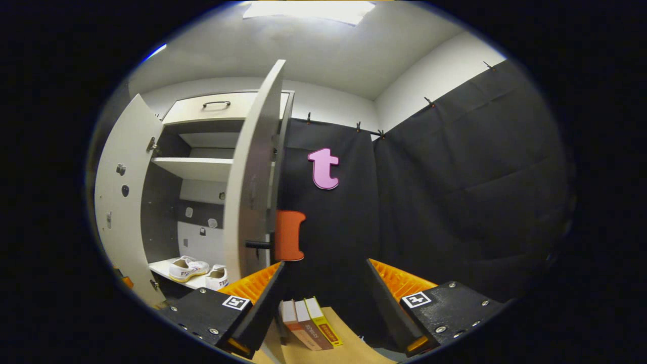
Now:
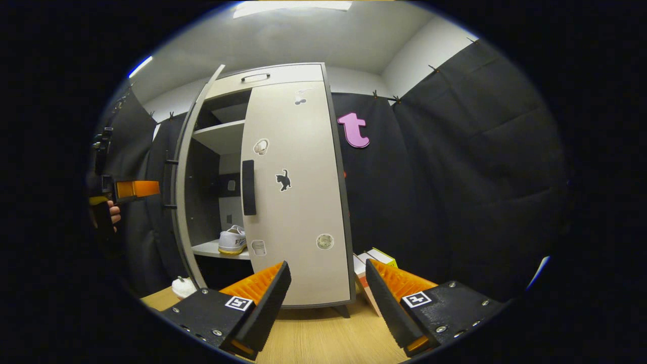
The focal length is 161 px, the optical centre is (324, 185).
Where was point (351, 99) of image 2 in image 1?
[330, 131]
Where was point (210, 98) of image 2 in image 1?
[169, 123]
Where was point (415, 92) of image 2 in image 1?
[401, 129]
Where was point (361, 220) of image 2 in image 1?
[314, 266]
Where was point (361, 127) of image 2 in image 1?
[332, 166]
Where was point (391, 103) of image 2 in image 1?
[374, 138]
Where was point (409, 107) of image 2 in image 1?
[392, 146]
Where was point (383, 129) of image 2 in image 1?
[357, 170]
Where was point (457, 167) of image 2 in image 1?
[430, 223]
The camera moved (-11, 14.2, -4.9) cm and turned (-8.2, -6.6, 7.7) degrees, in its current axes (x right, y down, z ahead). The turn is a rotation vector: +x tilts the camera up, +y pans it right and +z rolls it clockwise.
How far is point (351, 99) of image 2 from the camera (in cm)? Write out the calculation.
Match in image 1: (330, 131)
Lens distortion: too large to triangulate
Depth by eye: about 100.4 cm
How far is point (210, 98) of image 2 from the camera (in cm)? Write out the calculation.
Match in image 1: (169, 123)
Lens distortion: too large to triangulate
Depth by eye: about 41.6 cm
